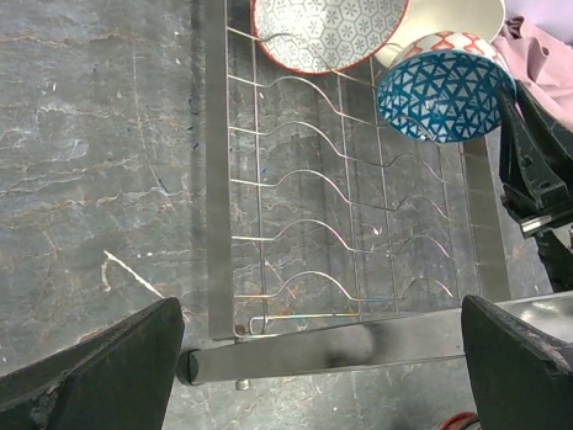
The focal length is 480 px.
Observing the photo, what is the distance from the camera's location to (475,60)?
1.214 ft

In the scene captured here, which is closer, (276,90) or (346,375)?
(346,375)

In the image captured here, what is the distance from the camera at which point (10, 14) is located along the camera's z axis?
0.315 metres

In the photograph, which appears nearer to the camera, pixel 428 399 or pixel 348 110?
pixel 428 399

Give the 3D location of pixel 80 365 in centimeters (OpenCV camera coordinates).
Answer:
(-4.0, 2.9, 9.4)

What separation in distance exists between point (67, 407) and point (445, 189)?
0.496 metres

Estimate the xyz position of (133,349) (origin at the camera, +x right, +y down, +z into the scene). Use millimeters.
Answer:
(-35, 31, 113)

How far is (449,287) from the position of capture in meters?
0.486

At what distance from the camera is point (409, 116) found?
1.372ft

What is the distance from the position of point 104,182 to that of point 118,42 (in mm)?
105

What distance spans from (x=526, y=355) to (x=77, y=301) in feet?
0.850

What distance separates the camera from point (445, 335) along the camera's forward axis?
183 mm

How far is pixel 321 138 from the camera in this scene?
1.438ft

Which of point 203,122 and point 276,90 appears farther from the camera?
point 276,90

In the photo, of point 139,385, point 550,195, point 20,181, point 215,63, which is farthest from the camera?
point 215,63

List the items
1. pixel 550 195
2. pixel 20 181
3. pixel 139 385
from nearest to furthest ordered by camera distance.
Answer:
pixel 139 385 → pixel 20 181 → pixel 550 195

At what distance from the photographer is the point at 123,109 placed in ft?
1.112

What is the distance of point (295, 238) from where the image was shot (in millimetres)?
390

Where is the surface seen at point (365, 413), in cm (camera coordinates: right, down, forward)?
(6.4, 16.2, 38.0)

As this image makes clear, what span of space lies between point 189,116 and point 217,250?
104mm

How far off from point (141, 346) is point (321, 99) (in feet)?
1.212

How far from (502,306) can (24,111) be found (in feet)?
0.940

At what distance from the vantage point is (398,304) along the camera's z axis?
43.6cm
